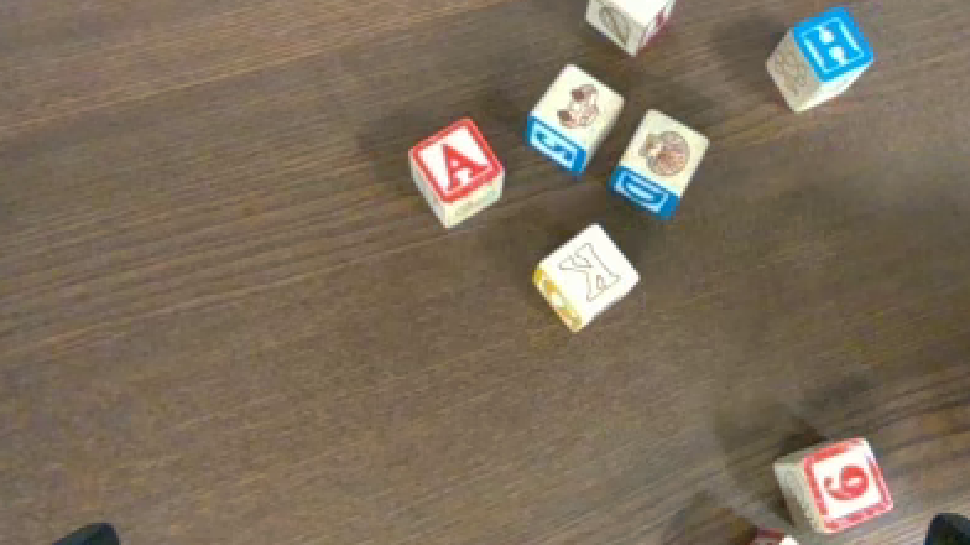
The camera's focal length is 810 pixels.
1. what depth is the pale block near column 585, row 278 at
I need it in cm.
Roughly 32.9 cm from the viewpoint.
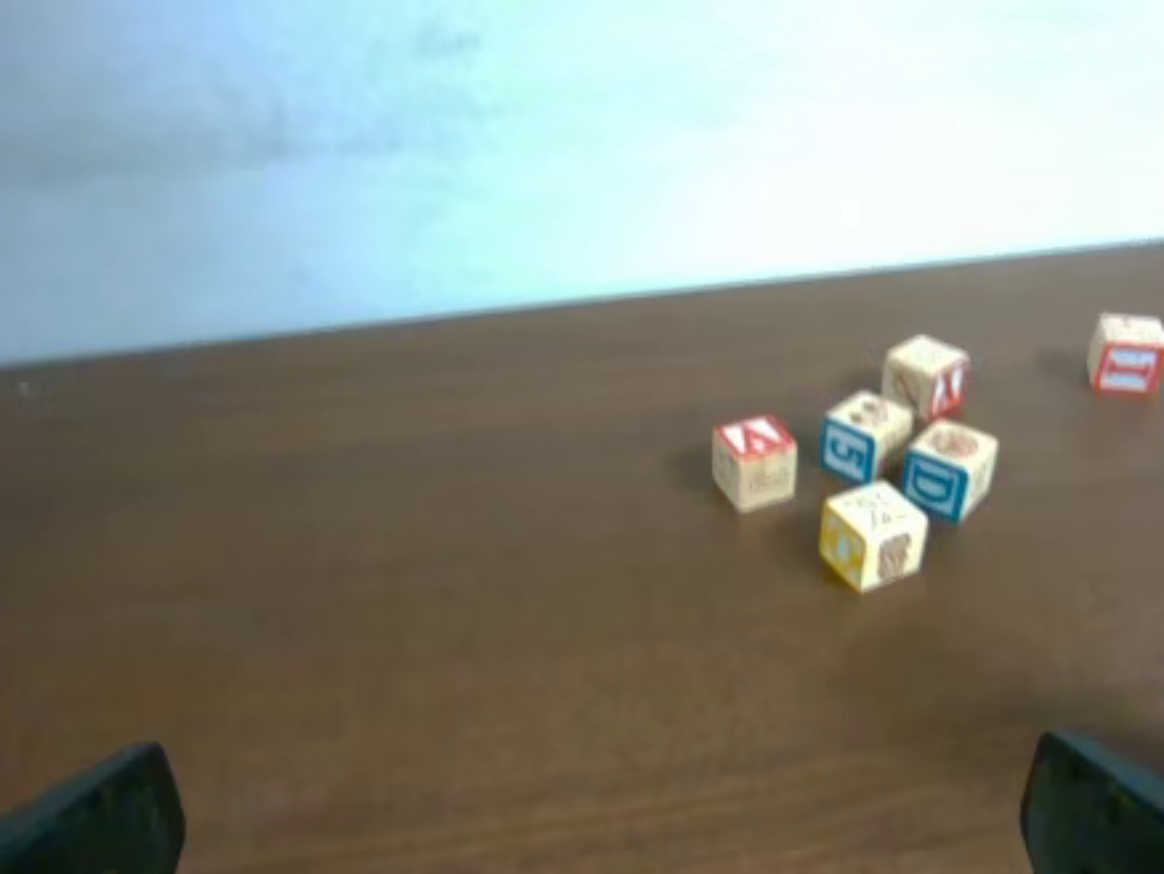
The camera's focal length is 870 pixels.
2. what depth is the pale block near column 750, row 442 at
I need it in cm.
Roughly 40.5 cm from the viewpoint.
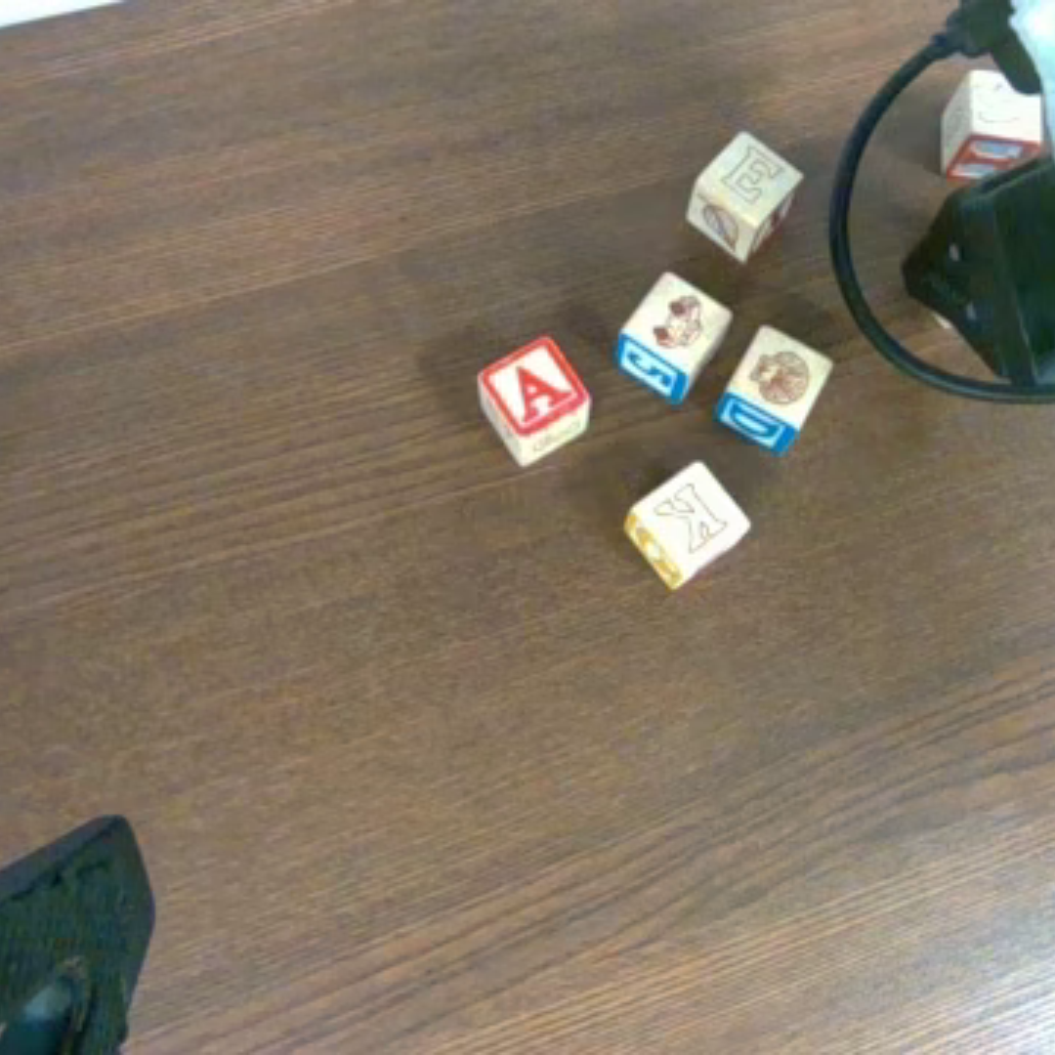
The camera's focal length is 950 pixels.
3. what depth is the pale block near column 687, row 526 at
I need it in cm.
Roughly 33.0 cm from the viewpoint.
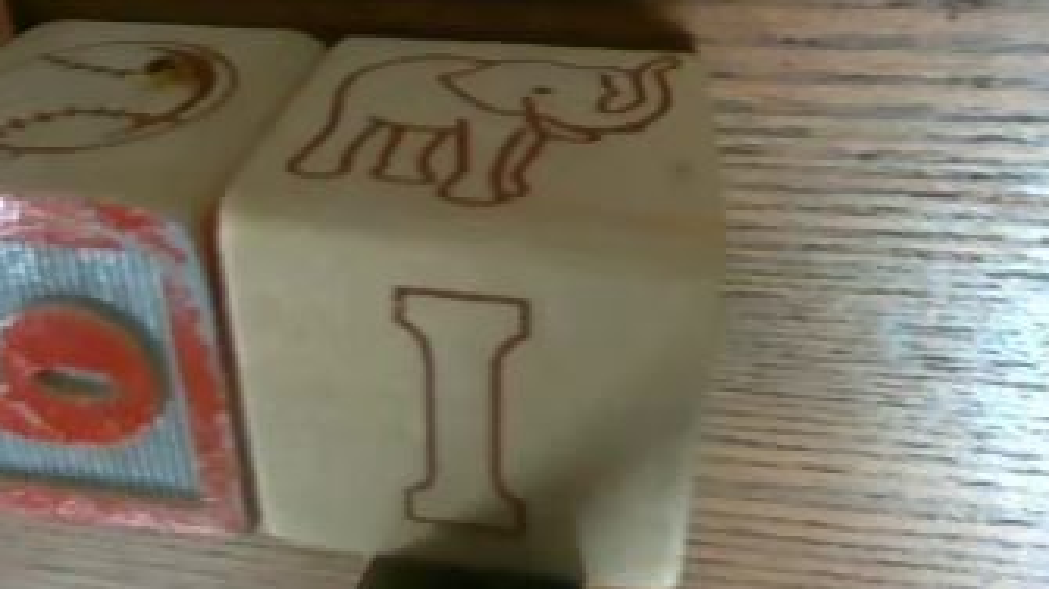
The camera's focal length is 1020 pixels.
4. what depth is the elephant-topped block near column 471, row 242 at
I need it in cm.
Roughly 5.8 cm from the viewpoint.
